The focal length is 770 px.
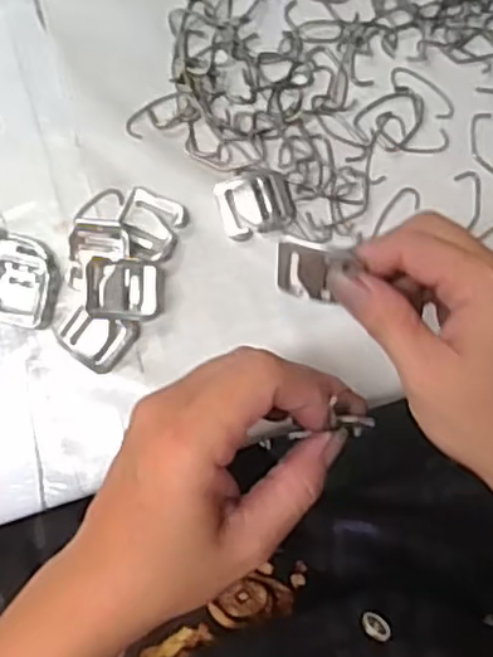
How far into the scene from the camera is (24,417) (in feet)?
1.299

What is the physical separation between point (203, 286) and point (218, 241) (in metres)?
0.024

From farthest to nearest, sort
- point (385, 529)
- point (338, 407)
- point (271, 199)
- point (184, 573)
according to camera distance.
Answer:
point (385, 529), point (271, 199), point (338, 407), point (184, 573)

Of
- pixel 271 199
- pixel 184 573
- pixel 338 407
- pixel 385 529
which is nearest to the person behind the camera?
pixel 184 573

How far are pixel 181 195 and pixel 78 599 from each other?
0.659 ft

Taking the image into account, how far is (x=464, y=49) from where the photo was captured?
394 mm

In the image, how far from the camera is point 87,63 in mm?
404

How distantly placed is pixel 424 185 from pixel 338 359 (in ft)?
0.324

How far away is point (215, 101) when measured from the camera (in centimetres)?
39.8

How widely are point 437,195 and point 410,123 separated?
0.039 metres

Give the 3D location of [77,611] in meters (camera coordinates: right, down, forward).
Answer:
(-0.061, 0.103, 0.283)

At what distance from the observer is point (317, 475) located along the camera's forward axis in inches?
11.28

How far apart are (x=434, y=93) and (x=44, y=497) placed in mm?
283

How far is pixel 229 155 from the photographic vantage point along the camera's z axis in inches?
15.63

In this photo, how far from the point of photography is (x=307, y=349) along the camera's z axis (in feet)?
1.291

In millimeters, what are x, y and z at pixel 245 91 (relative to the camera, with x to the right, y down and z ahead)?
(1, -119, 398)

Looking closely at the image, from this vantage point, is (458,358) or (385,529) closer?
(458,358)

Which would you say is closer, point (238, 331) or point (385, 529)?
point (238, 331)

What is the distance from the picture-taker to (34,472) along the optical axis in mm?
394

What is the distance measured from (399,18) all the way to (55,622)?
0.323 m

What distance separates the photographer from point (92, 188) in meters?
0.400

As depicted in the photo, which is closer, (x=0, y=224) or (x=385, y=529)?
(x=0, y=224)

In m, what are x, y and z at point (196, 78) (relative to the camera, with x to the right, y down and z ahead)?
(-0.024, -0.125, 0.397)
